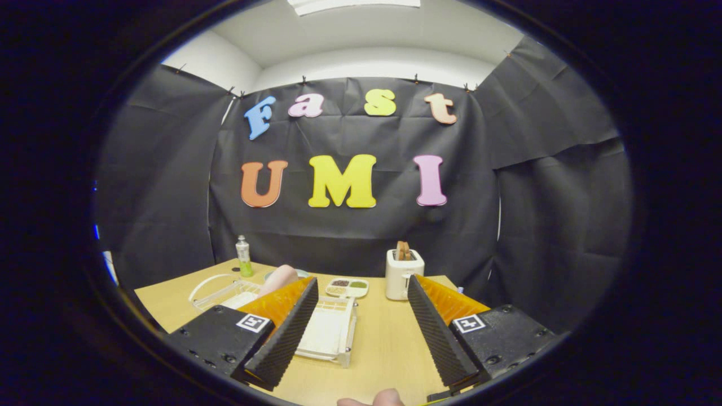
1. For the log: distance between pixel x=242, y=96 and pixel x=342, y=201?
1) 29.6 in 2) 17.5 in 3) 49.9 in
3)
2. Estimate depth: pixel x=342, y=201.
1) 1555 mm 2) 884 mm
2)
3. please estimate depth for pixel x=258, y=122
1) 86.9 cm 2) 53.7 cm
1)
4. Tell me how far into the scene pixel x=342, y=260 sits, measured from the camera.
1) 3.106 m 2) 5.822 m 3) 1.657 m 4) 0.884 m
4)
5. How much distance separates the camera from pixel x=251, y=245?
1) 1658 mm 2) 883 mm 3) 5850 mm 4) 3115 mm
2)
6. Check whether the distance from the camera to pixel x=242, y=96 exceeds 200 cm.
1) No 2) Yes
1)
